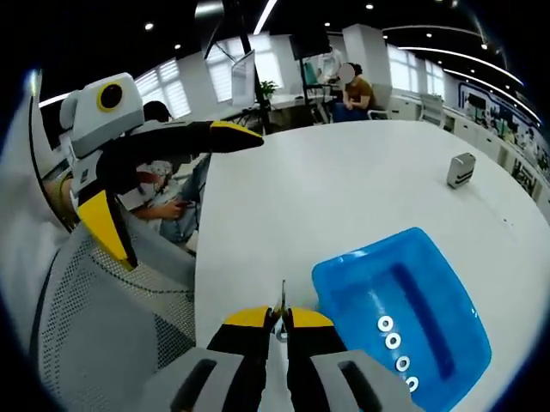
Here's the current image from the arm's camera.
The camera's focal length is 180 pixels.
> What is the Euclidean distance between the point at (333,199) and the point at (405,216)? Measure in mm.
118 mm
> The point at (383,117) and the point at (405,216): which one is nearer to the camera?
the point at (405,216)
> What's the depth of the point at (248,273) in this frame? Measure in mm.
203 mm
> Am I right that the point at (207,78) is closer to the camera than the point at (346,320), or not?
no
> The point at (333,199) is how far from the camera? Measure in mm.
277 mm
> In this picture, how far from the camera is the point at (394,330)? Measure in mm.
118 mm
